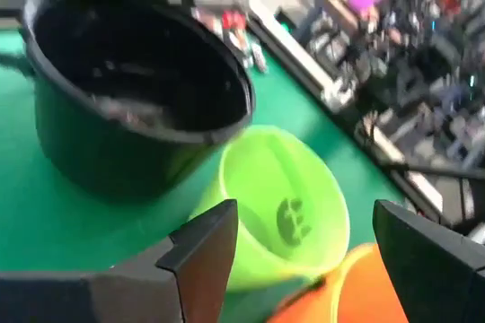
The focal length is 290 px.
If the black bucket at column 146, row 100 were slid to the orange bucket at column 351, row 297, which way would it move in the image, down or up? Down
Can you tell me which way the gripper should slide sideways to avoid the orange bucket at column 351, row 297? Left
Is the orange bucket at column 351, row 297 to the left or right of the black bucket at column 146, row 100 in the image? Right
